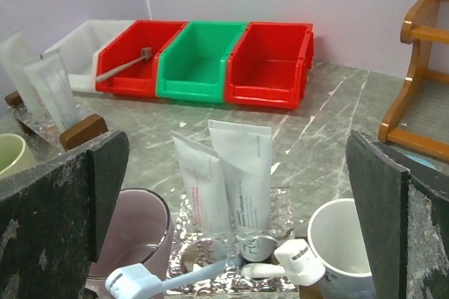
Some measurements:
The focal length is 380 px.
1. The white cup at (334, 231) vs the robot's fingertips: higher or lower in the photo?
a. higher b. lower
b
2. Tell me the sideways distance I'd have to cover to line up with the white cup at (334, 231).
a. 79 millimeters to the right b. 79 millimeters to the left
a
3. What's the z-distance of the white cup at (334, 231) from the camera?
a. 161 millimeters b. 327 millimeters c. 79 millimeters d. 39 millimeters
b
